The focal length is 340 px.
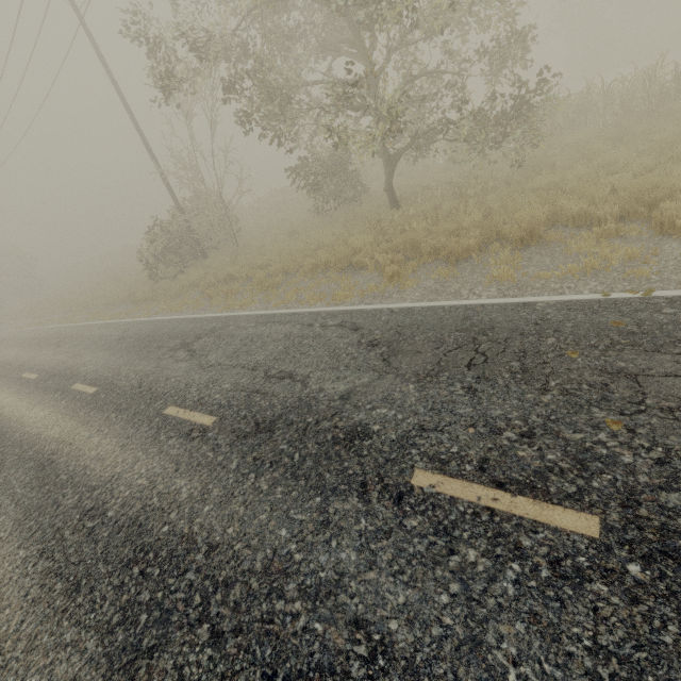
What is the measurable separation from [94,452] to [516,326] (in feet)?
24.2

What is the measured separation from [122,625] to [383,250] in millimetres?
9077

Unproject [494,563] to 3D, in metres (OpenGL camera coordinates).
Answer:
(1.18, -1.71, -2.61)

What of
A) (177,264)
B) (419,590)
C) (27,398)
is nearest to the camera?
(419,590)

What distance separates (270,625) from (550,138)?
1829 centimetres

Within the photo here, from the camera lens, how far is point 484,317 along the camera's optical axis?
17.8 ft

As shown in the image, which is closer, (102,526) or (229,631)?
(229,631)

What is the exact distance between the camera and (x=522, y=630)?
2.26 m

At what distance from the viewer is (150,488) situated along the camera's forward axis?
473cm

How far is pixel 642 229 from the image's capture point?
633 centimetres

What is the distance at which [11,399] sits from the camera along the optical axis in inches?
407

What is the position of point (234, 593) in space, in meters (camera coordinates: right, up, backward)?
(-0.98, -2.33, -3.14)

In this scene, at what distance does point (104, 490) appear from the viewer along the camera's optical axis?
5.09 meters

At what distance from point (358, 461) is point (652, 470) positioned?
102 inches

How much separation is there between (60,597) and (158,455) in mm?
1856

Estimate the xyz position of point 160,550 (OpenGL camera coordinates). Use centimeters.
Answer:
(-203, -237, -384)

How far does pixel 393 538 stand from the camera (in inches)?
119

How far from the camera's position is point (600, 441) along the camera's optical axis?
3.10 m

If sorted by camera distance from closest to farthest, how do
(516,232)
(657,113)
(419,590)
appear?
(419,590), (516,232), (657,113)

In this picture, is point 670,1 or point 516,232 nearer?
point 516,232

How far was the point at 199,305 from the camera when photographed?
12.4 metres

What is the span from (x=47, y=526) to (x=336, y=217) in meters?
14.9

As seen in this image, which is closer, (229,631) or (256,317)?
(229,631)
